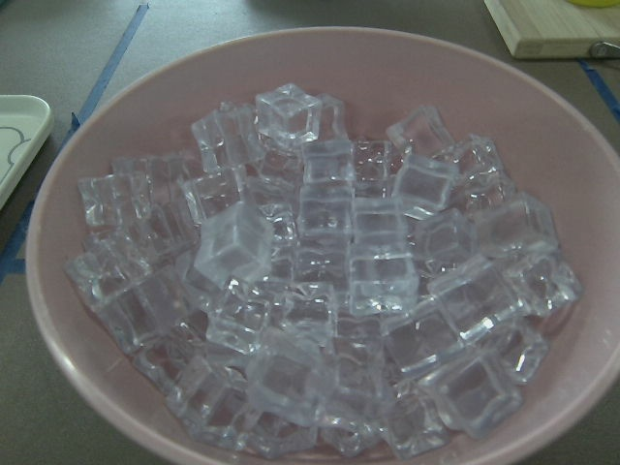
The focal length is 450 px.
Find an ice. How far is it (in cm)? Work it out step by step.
Pixel: (475, 394)
Edges: (440, 416), (505, 373)
Size in the image = √((505 - 440)² + (416 - 373)²) = 78 px
Physical size ≈ 2.6 cm
Depth = focal length × physical size / size in the image = 450 × 2.6 / 78 = 15.0 cm
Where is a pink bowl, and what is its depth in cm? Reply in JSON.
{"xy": [386, 73], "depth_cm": 22.7}
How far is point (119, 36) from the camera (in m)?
0.42
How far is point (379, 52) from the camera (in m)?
0.22
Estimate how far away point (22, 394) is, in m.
0.21
